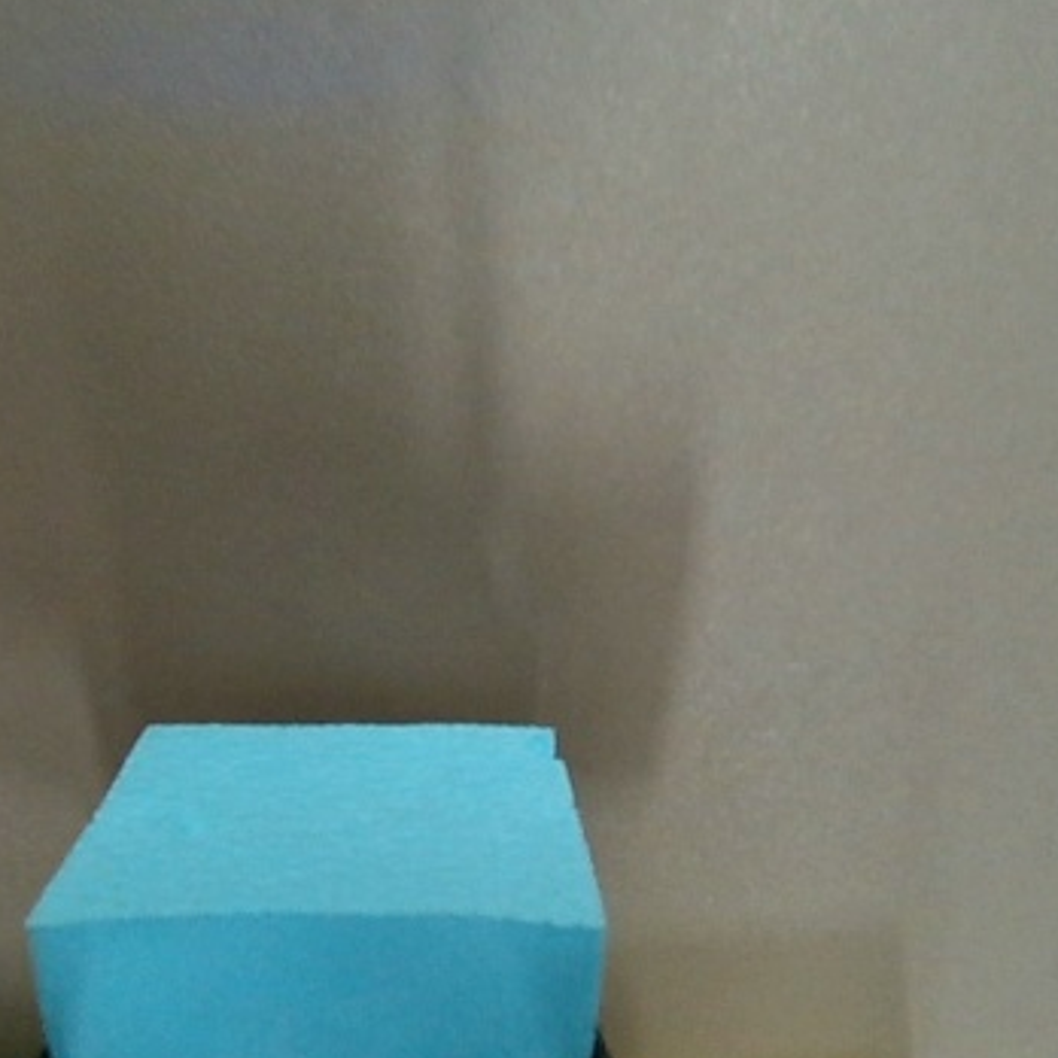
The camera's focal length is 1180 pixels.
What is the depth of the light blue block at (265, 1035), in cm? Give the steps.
Physical span ≈ 5.6 cm
Endpoints: (50, 1035), (591, 1035)
Span in the image = 591 - 50 = 541 px
Depth = focal length · physical span / span in the image = 1180 · 5.6 / 541 = 12.2 cm
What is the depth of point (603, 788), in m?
0.184
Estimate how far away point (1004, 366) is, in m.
0.164
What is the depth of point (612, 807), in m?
0.185
